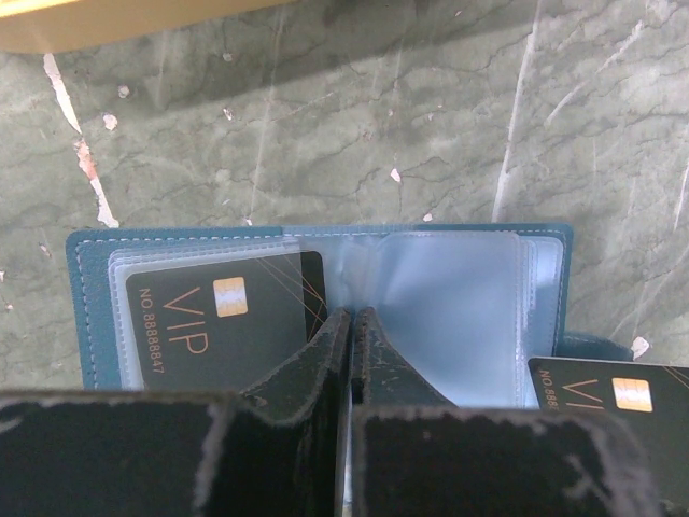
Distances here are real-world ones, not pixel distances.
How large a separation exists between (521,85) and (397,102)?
0.042 metres

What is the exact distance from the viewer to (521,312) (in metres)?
0.143

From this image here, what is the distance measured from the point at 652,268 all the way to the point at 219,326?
0.526 ft

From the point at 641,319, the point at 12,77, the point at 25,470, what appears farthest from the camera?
the point at 641,319

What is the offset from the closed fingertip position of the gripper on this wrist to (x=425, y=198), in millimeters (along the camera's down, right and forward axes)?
(-38, 23, 0)

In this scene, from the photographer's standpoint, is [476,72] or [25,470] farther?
[476,72]

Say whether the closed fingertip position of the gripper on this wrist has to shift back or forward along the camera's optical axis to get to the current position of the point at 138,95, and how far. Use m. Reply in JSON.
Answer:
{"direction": "back", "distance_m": 0.021}

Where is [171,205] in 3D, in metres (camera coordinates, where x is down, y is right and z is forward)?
(-0.015, -0.049, 0.137)

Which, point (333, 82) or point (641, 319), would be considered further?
point (641, 319)

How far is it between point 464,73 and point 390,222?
0.051 metres

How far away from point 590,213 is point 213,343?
0.442 feet

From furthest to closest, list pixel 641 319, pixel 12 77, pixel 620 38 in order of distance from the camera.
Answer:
pixel 641 319
pixel 620 38
pixel 12 77

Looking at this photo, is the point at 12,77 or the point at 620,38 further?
the point at 620,38

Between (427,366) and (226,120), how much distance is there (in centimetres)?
9.6

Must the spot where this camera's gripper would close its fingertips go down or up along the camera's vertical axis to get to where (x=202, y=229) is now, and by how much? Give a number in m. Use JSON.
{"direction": "up", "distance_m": 0.027}

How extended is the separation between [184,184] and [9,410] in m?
0.108

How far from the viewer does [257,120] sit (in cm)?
13.5

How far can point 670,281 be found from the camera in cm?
17.5

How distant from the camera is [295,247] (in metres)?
0.141

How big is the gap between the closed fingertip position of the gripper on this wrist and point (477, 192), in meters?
0.057

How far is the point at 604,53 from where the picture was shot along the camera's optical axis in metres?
0.148

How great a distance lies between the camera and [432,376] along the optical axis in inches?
5.86

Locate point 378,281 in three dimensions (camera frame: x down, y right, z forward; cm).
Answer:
(0.7, 1.1, 14.7)

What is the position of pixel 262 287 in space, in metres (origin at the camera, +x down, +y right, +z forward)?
(0.008, -0.024, 0.138)

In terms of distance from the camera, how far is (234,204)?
0.458 feet

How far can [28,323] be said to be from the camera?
138mm

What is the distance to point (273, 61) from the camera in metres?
0.132
